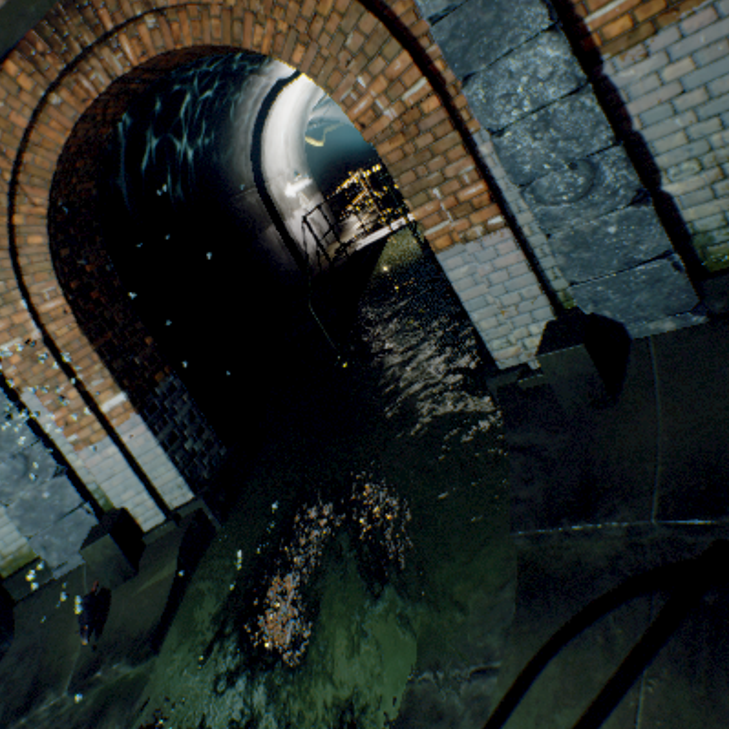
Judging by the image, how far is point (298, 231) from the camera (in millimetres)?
13843

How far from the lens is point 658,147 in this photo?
11.5 feet

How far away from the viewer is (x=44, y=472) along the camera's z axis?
214 inches

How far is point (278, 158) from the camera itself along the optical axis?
1392 cm

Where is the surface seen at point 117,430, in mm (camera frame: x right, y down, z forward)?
(-2441, 620, 5660)

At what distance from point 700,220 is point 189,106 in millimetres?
7224

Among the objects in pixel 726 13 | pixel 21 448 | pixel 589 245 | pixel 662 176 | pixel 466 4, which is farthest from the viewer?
pixel 21 448

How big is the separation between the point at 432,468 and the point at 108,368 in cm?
316

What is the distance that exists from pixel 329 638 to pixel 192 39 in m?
4.49

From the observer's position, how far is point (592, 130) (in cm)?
343

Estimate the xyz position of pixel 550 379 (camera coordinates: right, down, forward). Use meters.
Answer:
(1.20, 0.06, 4.03)

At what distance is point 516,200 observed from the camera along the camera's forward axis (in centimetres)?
406

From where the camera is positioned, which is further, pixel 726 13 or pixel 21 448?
pixel 21 448

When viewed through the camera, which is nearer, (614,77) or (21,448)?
(614,77)

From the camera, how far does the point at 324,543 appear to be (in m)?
5.18

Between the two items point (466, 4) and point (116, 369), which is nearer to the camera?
point (466, 4)

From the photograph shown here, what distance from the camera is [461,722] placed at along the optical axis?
2.99 metres

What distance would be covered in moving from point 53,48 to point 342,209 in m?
27.8

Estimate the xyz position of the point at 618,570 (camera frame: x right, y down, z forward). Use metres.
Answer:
(1.24, 1.00, 3.22)

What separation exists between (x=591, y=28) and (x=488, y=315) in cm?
210

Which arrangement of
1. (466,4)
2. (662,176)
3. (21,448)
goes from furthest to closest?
(21,448) > (662,176) > (466,4)

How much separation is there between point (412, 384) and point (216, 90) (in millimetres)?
5735

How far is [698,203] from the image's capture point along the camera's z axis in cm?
359
